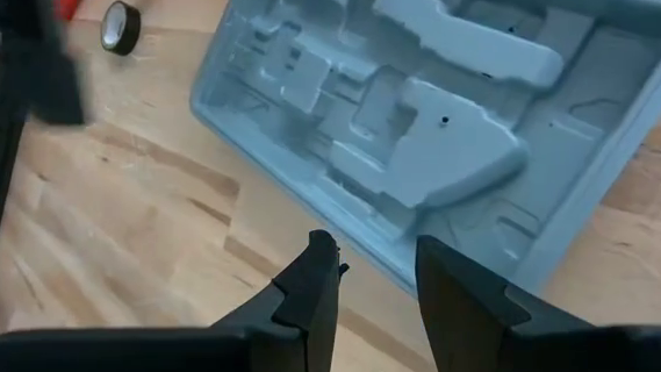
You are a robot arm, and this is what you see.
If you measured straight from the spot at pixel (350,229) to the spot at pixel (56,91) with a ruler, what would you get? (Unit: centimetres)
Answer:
Roughly 12.8 centimeters
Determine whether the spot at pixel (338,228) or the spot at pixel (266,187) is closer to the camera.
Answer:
The spot at pixel (338,228)
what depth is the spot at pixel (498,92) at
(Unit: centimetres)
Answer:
Roughly 13.4 centimeters
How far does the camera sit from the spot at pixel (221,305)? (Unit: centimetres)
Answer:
Roughly 23.2 centimeters
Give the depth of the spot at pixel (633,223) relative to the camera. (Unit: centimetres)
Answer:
Roughly 12.0 centimeters
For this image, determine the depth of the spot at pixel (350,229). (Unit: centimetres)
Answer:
Roughly 15.4 centimeters
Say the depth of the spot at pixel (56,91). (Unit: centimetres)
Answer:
Roughly 15.1 centimeters
